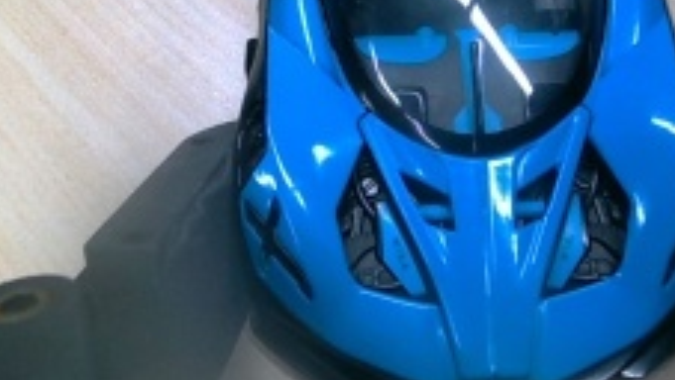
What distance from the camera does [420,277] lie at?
0.243ft

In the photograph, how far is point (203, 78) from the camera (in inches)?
4.92

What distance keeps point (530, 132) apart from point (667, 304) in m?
0.025

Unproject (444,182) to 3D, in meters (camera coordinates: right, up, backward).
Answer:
(0.013, 0.001, -0.075)

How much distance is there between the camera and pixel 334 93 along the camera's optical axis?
0.081 m

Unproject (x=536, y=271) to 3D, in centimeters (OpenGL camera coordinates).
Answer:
(2.2, -0.9, -7.1)

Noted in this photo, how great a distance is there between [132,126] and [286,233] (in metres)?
0.058

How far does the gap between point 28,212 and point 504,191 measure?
84 millimetres

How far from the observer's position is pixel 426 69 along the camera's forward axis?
8.0 cm

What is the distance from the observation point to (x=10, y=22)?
0.137 meters

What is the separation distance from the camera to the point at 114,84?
127mm

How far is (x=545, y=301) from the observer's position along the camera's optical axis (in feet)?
0.233

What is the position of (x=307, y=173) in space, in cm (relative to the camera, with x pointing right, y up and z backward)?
(-0.3, 0.2, -7.7)

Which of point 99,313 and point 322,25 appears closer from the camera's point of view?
point 99,313

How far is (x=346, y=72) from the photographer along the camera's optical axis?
0.271 ft

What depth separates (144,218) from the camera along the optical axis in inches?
2.79

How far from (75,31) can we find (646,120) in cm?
11.0

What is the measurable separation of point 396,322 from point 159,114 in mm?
69
